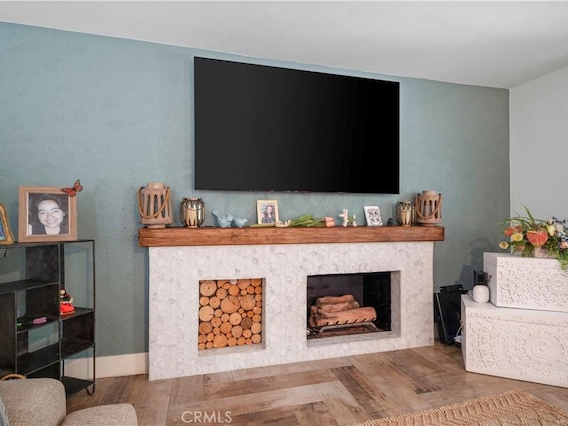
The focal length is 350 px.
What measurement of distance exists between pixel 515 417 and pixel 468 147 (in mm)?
2362

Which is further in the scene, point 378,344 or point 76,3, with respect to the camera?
point 378,344

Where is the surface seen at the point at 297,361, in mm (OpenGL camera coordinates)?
(106, -1149, -2682)

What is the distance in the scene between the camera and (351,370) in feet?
8.32

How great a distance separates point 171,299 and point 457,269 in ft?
8.64

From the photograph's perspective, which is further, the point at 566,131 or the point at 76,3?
the point at 566,131

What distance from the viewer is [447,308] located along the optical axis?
9.93 ft

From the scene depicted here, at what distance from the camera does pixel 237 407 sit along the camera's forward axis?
206 centimetres

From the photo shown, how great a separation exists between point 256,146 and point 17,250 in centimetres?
180

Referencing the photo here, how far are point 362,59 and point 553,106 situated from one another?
1.84 meters

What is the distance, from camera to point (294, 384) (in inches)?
91.7

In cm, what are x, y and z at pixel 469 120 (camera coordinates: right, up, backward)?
(183, 91, -337)

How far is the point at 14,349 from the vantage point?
1.88 meters

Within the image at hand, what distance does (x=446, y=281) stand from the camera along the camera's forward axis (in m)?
3.31

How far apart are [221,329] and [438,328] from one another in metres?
1.95

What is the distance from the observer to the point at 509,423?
188 cm

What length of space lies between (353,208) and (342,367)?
130 cm

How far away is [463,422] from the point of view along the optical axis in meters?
1.89

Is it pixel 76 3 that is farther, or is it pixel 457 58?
pixel 457 58

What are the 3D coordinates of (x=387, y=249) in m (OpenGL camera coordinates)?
(0.87, -0.31, -2.90)

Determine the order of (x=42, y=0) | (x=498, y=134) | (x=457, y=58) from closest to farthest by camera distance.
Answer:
1. (x=42, y=0)
2. (x=457, y=58)
3. (x=498, y=134)

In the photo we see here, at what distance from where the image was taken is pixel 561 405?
2045 millimetres

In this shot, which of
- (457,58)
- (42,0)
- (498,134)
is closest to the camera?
(42,0)
